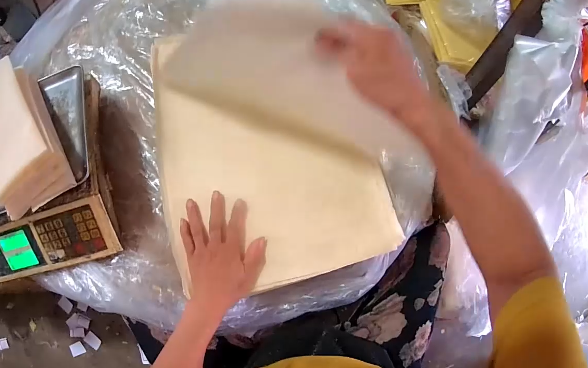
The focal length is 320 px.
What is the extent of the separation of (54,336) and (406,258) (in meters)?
1.020

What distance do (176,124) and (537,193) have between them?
2.790ft

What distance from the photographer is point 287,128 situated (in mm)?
501

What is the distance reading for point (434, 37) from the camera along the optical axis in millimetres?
564

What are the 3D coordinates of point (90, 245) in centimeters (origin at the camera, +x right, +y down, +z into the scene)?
(-30.6, 9.5, 40.6)

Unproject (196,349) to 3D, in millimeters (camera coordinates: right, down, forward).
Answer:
(-118, 209, 349)

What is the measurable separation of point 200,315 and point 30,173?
28.9 cm

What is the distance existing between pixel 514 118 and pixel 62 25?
0.917 meters

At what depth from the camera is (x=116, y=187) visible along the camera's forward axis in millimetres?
475

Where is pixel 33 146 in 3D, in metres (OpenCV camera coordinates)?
(-0.315, -0.046, 0.292)

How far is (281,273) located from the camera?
17.84 inches

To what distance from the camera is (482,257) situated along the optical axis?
25.6 centimetres

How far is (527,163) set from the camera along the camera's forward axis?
64.8 cm

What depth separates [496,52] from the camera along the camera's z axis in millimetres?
431

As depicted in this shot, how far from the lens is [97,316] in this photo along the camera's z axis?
2.531 ft

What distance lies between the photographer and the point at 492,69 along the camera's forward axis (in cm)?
44.6
